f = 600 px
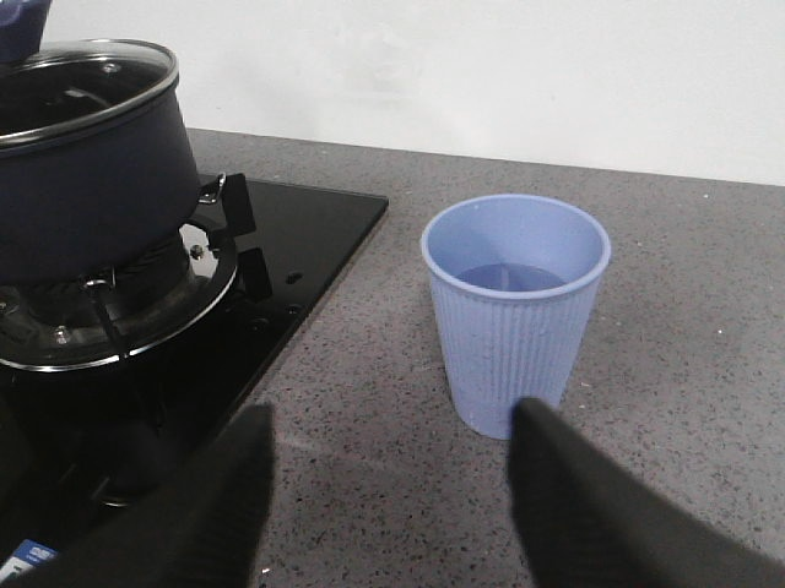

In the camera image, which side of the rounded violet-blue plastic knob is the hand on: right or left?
right

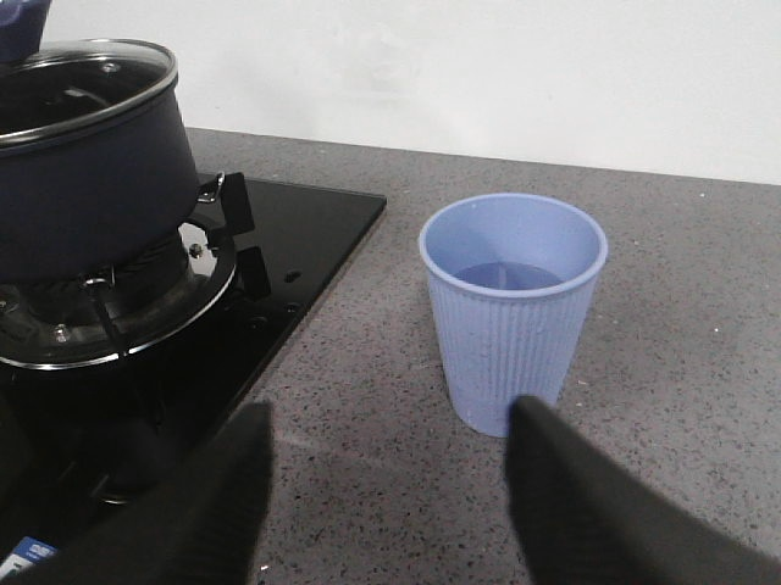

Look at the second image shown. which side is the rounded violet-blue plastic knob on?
left

